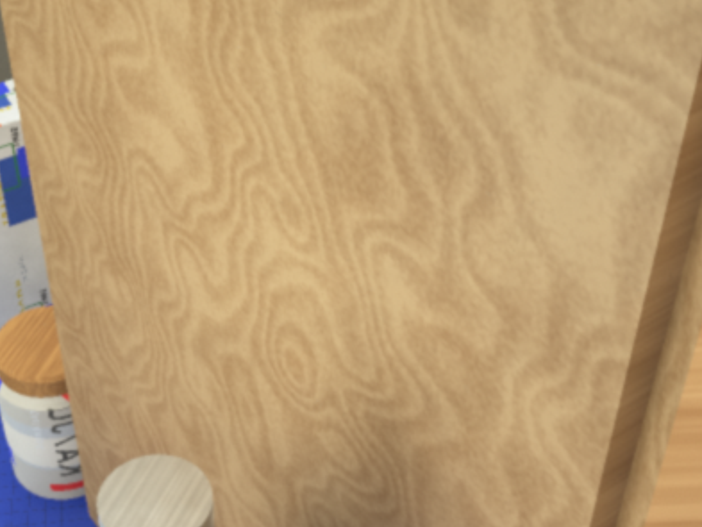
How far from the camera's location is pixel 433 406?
0.35 m

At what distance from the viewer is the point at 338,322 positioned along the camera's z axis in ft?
1.25

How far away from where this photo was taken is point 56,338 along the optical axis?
2.244ft

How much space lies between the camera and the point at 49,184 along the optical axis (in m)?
0.55

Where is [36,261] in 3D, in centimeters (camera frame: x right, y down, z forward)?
(-18.7, -0.1, 79.2)

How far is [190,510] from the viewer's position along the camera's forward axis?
34.4cm

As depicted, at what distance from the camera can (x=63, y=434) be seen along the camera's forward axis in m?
0.69

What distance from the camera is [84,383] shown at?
0.62m

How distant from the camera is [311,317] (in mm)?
393

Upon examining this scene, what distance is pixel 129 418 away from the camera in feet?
1.93
